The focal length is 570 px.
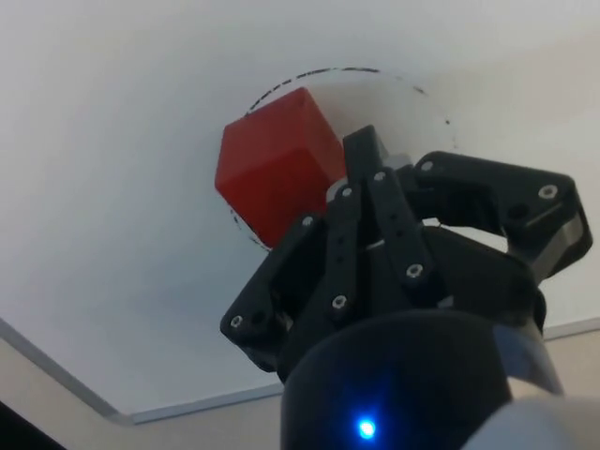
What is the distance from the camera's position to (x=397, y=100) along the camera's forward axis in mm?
288

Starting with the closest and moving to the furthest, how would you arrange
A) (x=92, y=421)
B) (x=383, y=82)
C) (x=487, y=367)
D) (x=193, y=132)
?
(x=487, y=367) → (x=383, y=82) → (x=193, y=132) → (x=92, y=421)

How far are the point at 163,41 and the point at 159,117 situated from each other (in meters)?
0.042

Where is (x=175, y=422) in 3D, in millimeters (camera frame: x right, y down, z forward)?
(-119, 177, 541)

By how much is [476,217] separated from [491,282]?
0.170 feet

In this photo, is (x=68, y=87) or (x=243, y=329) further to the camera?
(x=68, y=87)

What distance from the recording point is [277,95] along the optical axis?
0.285 m

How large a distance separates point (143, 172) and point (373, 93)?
0.443 ft

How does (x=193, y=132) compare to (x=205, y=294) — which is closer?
(x=193, y=132)

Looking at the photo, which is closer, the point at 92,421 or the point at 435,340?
the point at 435,340

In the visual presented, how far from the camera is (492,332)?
11.2 centimetres

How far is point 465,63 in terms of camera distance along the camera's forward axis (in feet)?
0.899

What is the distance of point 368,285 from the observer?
0.145 meters

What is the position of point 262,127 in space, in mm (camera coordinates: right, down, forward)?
(-18, -50, 264)

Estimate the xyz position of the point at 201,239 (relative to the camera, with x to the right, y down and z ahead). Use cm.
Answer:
(-6.4, 0.3, 35.9)

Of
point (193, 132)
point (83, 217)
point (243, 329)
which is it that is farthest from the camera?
point (83, 217)

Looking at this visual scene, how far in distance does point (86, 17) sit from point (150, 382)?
0.320 meters

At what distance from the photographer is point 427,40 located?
0.872 feet

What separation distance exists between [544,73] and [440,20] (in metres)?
0.060

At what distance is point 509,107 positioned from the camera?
0.291 m

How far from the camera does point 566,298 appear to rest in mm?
404

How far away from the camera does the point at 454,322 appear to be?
114 mm

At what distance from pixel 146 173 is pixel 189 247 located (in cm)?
6.1
